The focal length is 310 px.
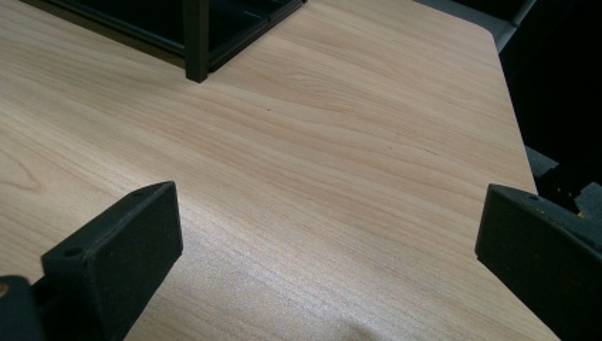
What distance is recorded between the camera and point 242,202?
11.3 centimetres

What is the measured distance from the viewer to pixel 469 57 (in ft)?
0.886

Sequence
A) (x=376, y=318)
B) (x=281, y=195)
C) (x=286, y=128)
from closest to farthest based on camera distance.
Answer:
1. (x=376, y=318)
2. (x=281, y=195)
3. (x=286, y=128)

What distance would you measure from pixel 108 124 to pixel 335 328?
0.116m

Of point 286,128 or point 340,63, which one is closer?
point 286,128

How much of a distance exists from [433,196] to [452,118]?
7.5cm

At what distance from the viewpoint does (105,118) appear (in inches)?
5.02

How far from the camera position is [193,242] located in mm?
99

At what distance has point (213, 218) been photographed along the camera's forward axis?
0.350 feet

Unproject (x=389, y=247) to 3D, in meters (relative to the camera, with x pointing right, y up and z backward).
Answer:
(0.033, -0.028, -0.113)

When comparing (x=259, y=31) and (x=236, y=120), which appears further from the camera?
(x=259, y=31)

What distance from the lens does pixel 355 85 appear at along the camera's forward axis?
0.624 feet

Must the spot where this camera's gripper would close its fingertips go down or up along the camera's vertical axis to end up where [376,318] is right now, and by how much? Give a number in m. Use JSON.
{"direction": "down", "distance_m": 0.039}

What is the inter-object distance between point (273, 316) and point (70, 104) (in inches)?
4.72

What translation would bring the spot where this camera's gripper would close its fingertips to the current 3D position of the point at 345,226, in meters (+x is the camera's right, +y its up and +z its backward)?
(0.008, -0.014, -0.003)

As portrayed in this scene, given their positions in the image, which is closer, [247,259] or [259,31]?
[247,259]

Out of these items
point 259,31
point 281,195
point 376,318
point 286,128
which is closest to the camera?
point 376,318

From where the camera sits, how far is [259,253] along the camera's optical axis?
10.1cm

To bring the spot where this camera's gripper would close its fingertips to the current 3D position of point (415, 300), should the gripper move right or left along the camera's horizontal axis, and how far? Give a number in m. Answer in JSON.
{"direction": "right", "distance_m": 0.029}

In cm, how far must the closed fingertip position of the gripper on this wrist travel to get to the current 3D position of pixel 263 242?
2.9

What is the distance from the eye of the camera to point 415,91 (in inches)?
7.97

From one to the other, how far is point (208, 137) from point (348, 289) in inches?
3.28

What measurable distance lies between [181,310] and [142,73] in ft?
0.395

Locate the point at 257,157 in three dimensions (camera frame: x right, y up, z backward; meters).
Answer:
(-0.018, 0.006, -0.131)

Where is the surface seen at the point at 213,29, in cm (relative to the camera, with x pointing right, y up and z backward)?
(-5.1, 8.4, -18.2)

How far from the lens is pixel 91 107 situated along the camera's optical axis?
0.131 meters

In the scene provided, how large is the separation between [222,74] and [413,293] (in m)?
0.138
